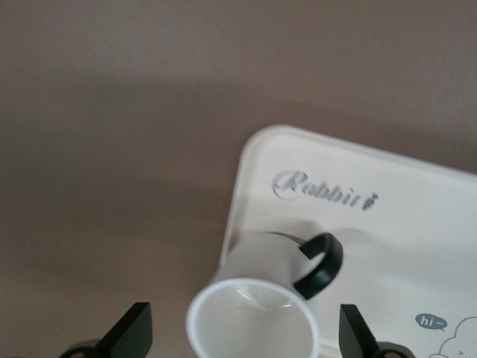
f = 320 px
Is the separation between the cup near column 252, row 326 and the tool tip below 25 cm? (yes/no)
Yes

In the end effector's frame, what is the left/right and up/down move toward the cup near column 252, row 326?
0.1 cm to the left, then 5.8 cm down

